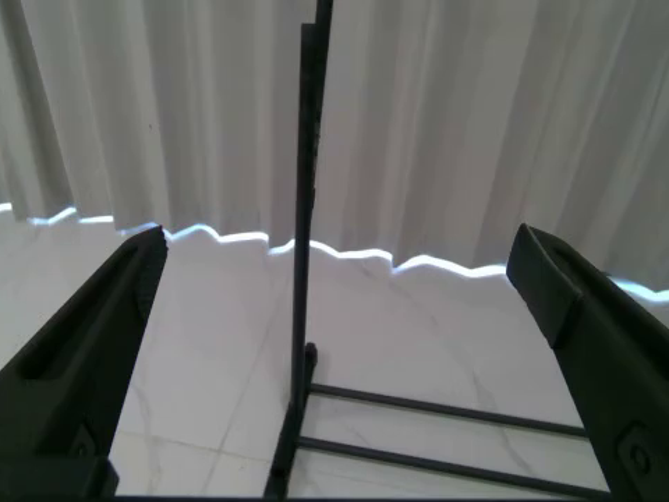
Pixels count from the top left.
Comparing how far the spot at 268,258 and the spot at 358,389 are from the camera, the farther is the spot at 268,258.
